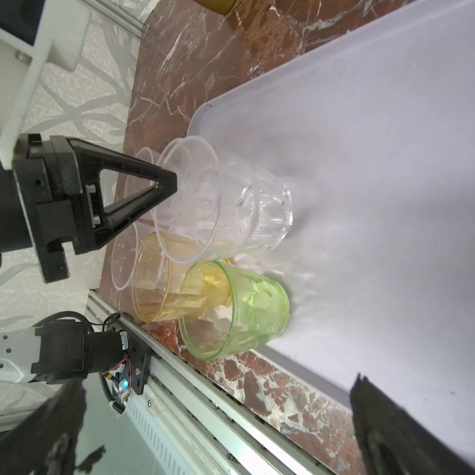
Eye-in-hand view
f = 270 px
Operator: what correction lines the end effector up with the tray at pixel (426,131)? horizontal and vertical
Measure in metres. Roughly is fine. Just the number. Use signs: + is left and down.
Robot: [-0.15, -0.07]
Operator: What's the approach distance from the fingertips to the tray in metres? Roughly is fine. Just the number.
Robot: 0.13
